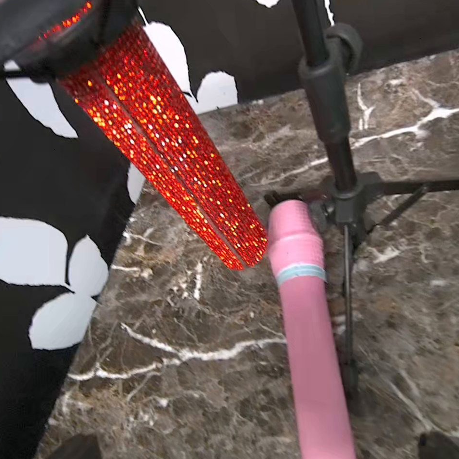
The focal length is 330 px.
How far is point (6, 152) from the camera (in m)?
0.34
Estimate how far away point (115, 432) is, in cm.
27.8
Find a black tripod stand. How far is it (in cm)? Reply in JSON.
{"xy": [343, 196], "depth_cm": 20.4}
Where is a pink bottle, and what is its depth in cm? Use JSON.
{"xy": [295, 242], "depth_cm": 24.5}
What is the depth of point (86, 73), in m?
0.12
